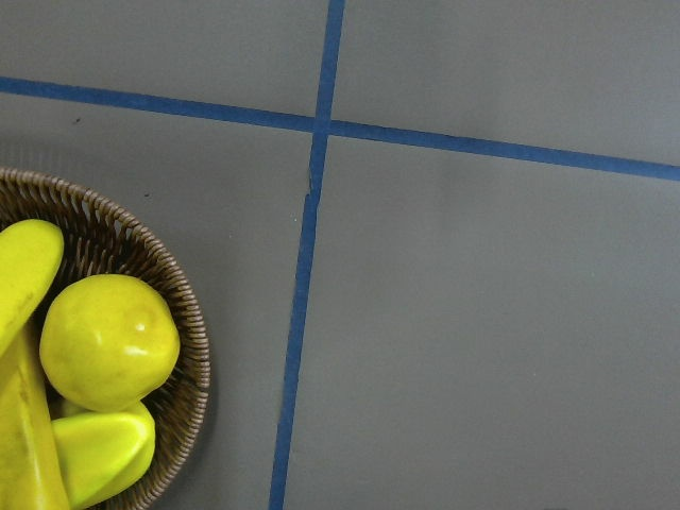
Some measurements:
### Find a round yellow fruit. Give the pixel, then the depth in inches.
(107, 341), 10.1in

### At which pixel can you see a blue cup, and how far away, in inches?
No blue cup in view

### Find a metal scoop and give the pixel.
No metal scoop visible

